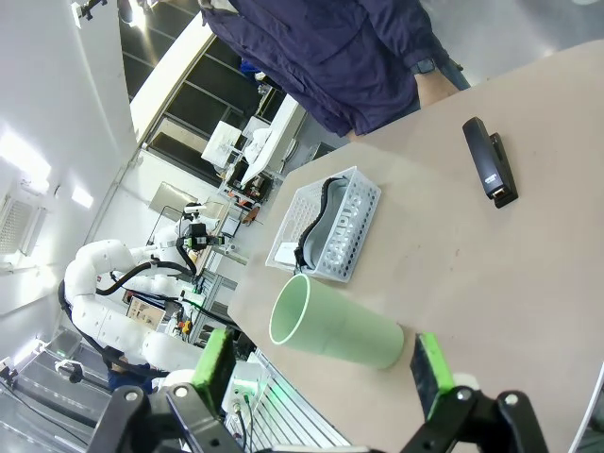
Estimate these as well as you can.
Q: Does the stapler sit sideways between the cup and the image's left edge? Answer in JSON.
A: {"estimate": "no"}
Q: If you crop this photo a little at a time from the top edge, which of the stapler or the cup gets cut off first? Answer in JSON.
A: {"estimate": "the stapler"}
Q: If you tore the picture into two strips with a vertical tear separating the stapler from the cup, which strip would the stapler be on, the right or left strip? Answer in JSON.
A: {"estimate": "right"}
Q: Rotate this image 180 degrees: would the stapler then appear higher than the cup? Answer in JSON.
A: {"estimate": "no"}
